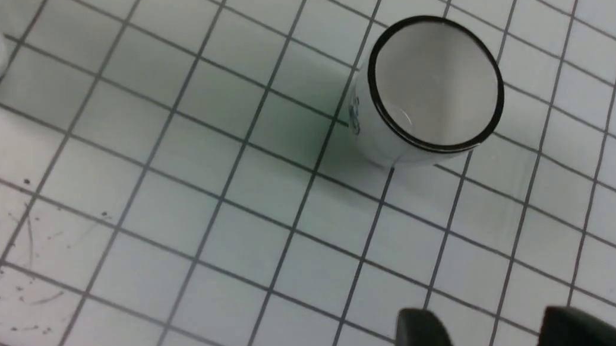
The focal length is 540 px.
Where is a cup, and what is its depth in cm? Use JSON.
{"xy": [426, 102], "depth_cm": 32.9}
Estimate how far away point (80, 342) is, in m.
0.290
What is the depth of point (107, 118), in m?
0.321
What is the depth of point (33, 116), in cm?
31.2
